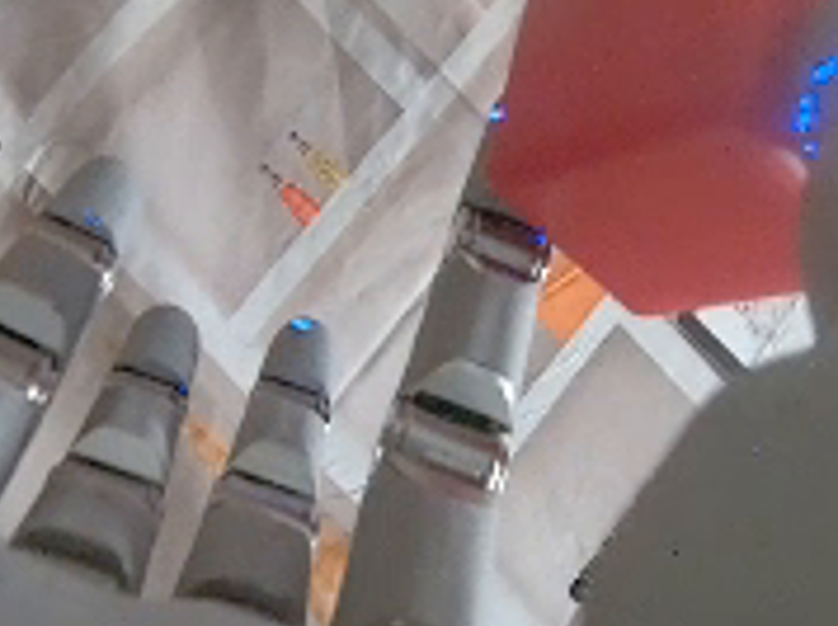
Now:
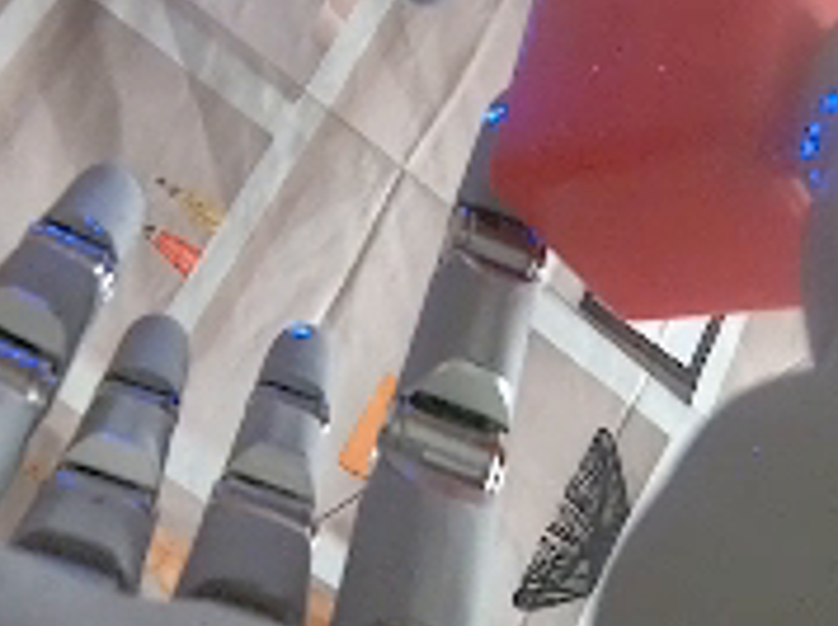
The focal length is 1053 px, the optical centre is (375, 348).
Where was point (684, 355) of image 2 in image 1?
hidden
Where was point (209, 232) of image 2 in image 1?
[330, 192]
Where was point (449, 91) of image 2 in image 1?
hidden
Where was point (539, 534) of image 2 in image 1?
[604, 531]
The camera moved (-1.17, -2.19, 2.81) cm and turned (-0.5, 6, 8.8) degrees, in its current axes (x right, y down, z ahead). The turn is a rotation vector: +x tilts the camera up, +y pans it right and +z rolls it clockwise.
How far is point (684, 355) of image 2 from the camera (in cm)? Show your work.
In image 1: hidden, so can't triangulate
Depth ~ 65.0 cm
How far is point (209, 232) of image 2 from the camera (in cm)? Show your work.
In image 1: (330, 192)
Lens distortion: small, but non-square pixels can throw off triangulation
Depth ~ 56.6 cm
